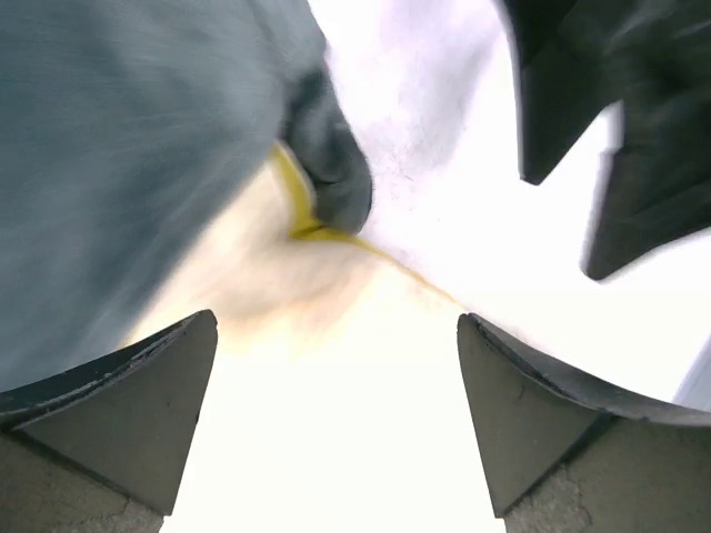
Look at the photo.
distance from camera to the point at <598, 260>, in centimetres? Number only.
18.1
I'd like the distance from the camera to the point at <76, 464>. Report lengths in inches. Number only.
2.9
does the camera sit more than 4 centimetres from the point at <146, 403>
yes
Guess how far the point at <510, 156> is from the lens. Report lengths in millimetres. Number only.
280
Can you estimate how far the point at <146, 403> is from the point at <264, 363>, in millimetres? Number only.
176
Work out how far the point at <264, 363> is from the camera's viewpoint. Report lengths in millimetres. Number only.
273
